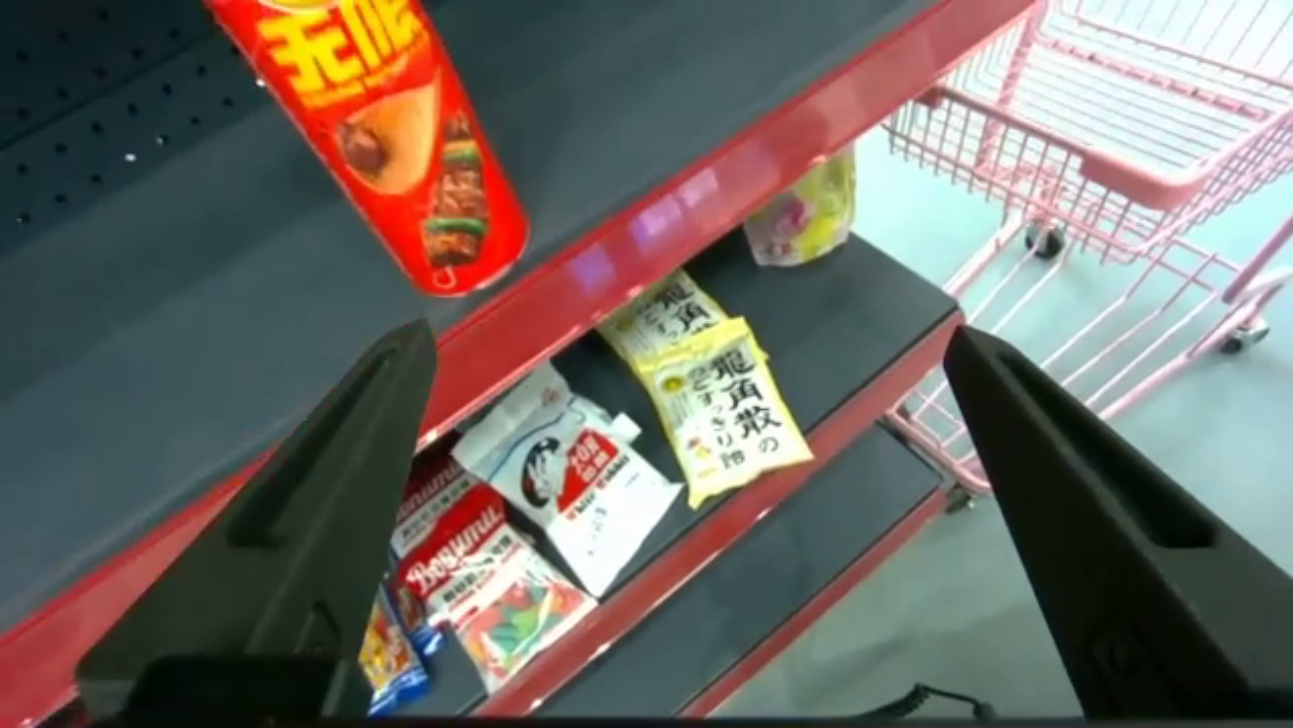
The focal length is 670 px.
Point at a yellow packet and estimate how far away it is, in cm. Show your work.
Position in the image: (734, 413)
Opposite edges: (667, 432), (775, 386)
Apparent size = sqrt((775 - 667)^2 + (432 - 386)^2) = 117 px
Actual size: about 12.4 cm
Distance = focal length * actual size / apparent size = 670 * 12.4 / 117 = 71.0 cm
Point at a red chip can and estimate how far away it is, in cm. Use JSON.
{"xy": [396, 150], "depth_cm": 25.6}
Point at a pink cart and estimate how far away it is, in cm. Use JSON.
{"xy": [1104, 166], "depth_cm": 55.7}
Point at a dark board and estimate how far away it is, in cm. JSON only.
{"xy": [182, 346], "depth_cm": 35.6}
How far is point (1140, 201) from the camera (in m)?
0.546
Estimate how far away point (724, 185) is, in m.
0.353
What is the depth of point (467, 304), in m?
0.317
